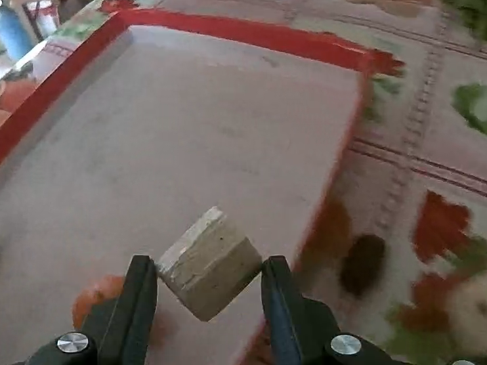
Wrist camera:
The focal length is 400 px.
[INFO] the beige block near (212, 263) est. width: 2.6 centimeters
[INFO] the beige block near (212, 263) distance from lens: 11.0 centimeters
